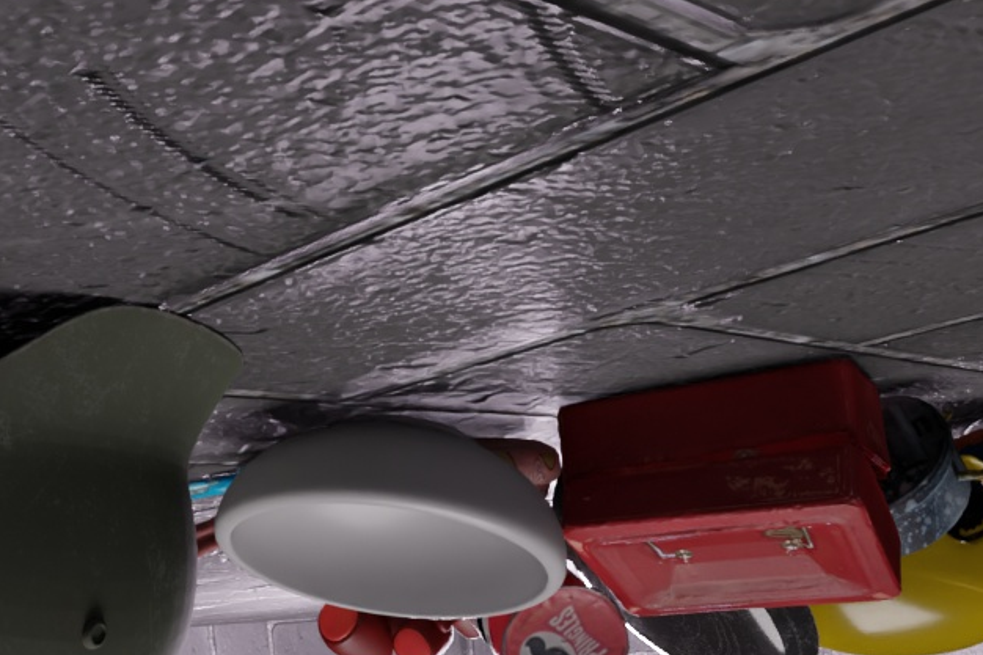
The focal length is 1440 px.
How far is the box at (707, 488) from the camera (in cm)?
75.6
